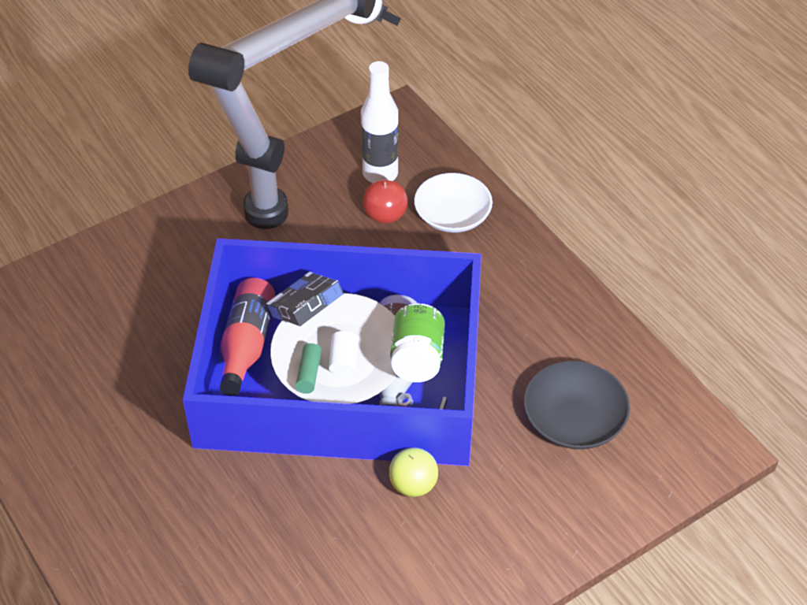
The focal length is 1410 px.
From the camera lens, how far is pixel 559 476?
6.601 ft

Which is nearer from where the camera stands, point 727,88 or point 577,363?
point 577,363

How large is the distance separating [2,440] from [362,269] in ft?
1.92

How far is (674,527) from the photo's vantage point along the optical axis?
1.96 metres

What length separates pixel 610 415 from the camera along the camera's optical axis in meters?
2.06

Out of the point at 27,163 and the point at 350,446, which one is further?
the point at 27,163

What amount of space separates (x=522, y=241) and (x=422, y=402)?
0.36 metres

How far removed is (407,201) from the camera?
90.47 inches

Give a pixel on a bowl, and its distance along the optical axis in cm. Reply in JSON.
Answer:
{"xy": [577, 405], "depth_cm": 208.5}

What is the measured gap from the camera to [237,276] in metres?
2.18

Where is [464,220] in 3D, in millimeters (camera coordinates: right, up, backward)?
(100, 135, -2319)

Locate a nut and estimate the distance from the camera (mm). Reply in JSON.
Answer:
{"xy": [403, 397], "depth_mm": 2040}

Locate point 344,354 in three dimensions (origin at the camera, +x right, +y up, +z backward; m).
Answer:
(-0.084, -0.074, -2.025)

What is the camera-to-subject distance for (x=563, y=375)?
2.10 meters

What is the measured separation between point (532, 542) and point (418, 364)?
0.959 feet

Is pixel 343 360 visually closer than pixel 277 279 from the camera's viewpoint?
Yes

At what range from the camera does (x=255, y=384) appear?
2109mm

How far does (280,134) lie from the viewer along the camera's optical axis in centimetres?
349.3

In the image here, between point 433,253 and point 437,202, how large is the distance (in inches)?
9.61
